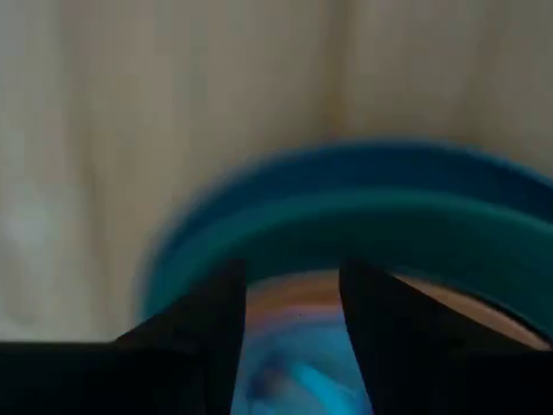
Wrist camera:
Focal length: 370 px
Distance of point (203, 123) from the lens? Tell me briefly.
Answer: It's 6.8 inches away.
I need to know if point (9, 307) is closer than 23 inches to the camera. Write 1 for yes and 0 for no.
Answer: 1
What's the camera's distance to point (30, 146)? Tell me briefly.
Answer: Looks like 7.7 inches.
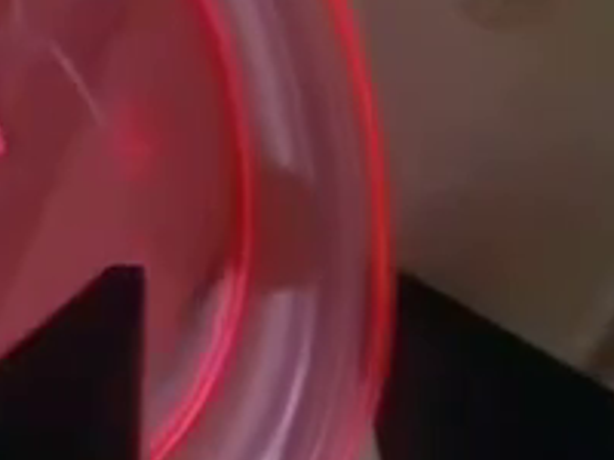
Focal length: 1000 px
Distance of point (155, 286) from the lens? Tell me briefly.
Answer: It's 4.1 inches away.
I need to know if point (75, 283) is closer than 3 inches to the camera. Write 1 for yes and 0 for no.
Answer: 0
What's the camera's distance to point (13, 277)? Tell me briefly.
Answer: Looks like 4.3 inches.
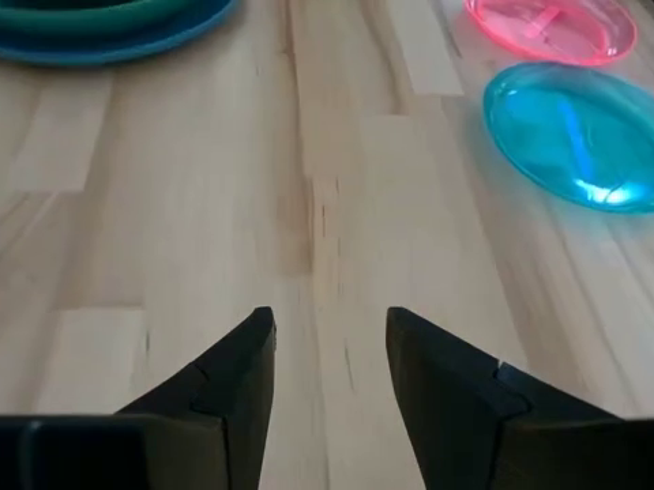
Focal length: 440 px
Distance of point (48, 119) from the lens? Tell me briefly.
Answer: It's 11.5 inches away.
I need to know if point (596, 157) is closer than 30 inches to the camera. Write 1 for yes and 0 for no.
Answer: 1
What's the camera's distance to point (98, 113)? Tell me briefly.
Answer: Looks like 11.9 inches.
